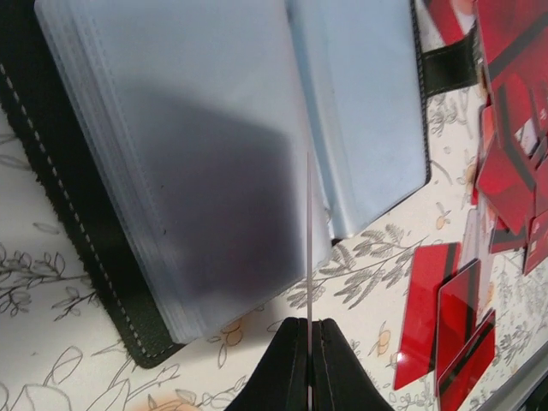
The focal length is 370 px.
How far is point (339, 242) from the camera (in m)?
0.16
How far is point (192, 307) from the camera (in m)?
0.11
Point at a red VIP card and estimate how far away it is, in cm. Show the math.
Position in the image: (434, 263)
Endpoints: (408, 384), (438, 245)
Size in pixels = √((438 − 408)² + (384 − 245)²) = 142 px
Physical size ≈ 8.6 cm
Distance = focal length × physical size / size in pixels = 370 × 8.6 / 142 = 22.4 cm
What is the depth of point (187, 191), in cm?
10.0
